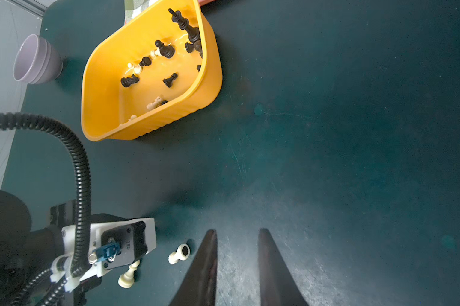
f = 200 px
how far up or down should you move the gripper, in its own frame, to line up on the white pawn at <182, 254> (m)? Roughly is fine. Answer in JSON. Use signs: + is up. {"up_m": -0.17}
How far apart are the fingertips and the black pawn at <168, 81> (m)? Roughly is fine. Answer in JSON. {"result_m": 0.30}
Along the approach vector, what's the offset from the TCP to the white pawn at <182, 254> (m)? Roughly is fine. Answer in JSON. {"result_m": 0.10}
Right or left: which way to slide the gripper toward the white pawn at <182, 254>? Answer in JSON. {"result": "left"}
